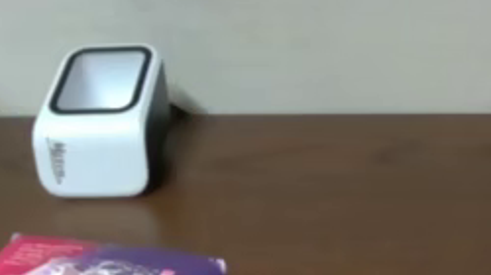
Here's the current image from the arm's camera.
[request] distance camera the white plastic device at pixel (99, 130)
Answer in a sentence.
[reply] In this image, the depth of the white plastic device at pixel (99, 130) is roughly 45.9 cm.
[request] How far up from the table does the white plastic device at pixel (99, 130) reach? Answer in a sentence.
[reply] The white plastic device at pixel (99, 130) stands 8.3 cm high.
